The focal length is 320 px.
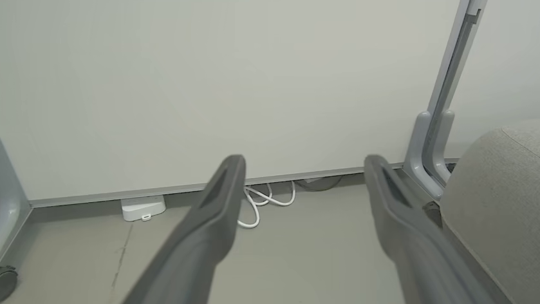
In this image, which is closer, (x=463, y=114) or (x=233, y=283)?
(x=233, y=283)

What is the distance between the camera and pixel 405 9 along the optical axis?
625mm

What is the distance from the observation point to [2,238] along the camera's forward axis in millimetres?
640

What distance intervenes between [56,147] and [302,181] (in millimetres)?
569

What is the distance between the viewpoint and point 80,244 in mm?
724

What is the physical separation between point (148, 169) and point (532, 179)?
72.7 centimetres

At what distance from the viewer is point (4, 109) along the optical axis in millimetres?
612

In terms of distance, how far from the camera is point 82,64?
23.29 inches

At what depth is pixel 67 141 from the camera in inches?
26.11

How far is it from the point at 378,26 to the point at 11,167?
2.604 ft

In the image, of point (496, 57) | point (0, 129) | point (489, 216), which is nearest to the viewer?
point (489, 216)

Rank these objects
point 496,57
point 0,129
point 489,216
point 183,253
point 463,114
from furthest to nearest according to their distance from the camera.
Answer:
point 463,114
point 496,57
point 0,129
point 489,216
point 183,253

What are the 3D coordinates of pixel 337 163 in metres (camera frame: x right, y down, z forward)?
(0.180, 0.030, 0.817)

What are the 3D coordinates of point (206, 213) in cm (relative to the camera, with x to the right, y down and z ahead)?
(-1.6, 1.6, 8.6)

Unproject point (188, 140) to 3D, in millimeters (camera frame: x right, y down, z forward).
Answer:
(-171, -25, 707)

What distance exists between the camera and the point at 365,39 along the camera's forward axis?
646 millimetres

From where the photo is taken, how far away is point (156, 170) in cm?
73.4

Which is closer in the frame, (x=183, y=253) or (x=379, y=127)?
(x=183, y=253)

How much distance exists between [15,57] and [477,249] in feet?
2.852

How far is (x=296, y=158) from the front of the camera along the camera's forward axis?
784mm

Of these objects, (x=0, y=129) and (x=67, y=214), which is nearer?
(x=0, y=129)

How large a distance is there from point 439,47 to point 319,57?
299 millimetres

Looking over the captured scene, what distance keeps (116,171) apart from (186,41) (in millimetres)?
324
